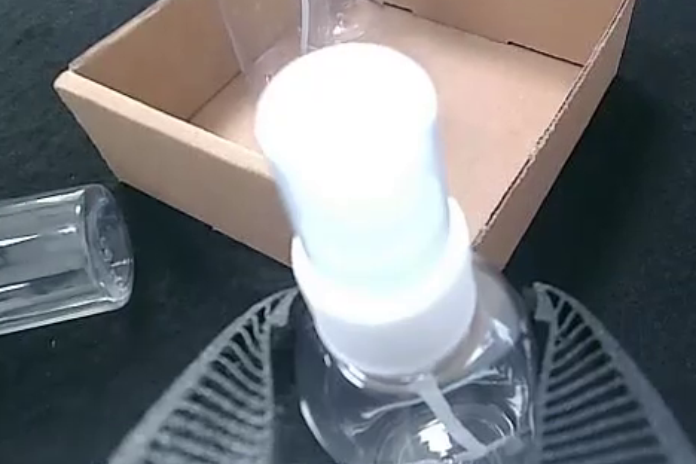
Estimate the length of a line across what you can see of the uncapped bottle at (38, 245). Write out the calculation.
Physical span ≈ 4.1 cm
Edges: (29, 196), (54, 323)
Span in pixels = √((54 − 29)² + (323 − 196)²) = 129 px
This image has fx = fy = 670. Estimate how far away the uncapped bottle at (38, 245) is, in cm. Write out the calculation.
Depth = focal length × physical span / span in pixels = 670 × 4.1 / 129 = 21.3 cm
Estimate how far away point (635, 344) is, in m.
0.212
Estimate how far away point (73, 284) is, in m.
0.208
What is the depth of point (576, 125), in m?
0.245
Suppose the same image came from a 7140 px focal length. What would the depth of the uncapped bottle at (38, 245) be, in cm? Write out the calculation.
Depth = focal length × physical span / span in pixels = 7140 × 4.1 / 129 = 226.9 cm
